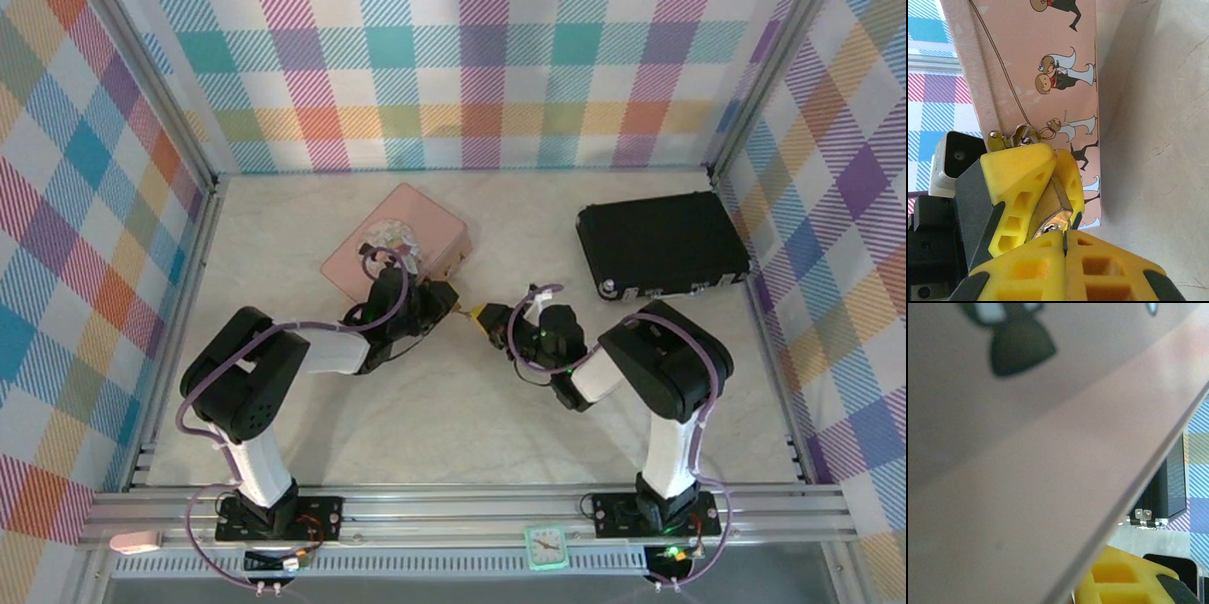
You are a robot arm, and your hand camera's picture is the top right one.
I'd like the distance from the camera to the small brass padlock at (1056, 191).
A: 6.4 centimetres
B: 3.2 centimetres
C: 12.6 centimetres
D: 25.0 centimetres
C
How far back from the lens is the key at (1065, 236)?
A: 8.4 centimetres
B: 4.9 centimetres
A
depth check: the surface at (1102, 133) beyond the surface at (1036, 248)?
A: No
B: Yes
B
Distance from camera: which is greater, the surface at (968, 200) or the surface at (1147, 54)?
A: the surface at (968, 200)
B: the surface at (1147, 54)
B
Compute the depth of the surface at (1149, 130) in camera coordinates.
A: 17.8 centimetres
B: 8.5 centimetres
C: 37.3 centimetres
A
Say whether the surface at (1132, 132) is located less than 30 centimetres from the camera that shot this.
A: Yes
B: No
A
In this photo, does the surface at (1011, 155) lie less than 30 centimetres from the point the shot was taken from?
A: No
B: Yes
B
